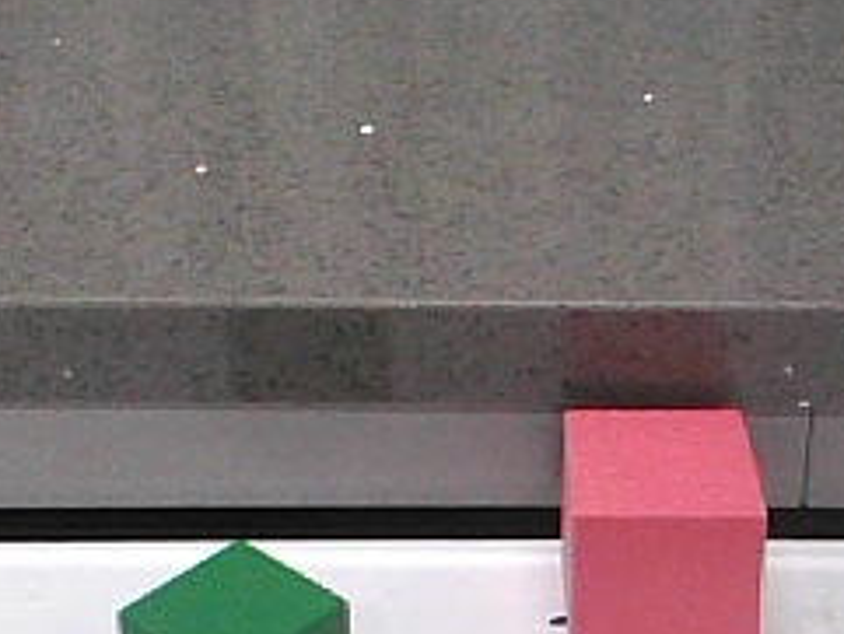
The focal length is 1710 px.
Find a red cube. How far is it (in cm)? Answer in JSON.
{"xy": [660, 481], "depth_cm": 52.9}
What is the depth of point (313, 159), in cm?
67.3
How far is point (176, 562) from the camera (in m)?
0.590
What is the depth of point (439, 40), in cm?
80.0
